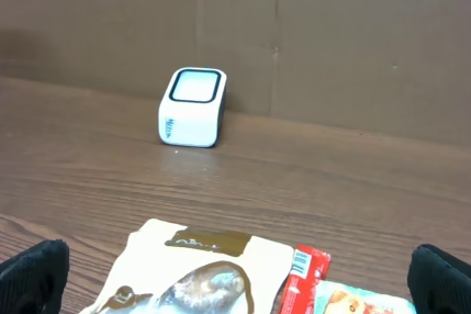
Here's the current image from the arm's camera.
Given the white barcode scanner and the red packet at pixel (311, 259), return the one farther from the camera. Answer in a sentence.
Of the white barcode scanner and the red packet at pixel (311, 259), the one with the larger depth is the white barcode scanner.
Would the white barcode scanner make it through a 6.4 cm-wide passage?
no
